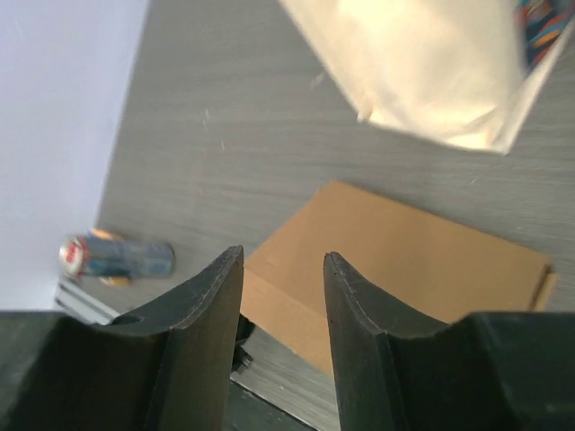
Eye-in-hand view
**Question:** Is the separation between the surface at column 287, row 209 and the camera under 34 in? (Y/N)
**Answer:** Y

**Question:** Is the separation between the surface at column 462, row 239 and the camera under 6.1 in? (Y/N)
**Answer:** N

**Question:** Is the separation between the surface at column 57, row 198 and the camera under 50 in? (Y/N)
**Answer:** Y

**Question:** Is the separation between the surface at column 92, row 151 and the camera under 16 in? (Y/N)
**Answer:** N

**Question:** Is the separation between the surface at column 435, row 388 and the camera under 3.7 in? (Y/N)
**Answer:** Y

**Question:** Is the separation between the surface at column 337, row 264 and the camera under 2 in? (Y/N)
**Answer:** N

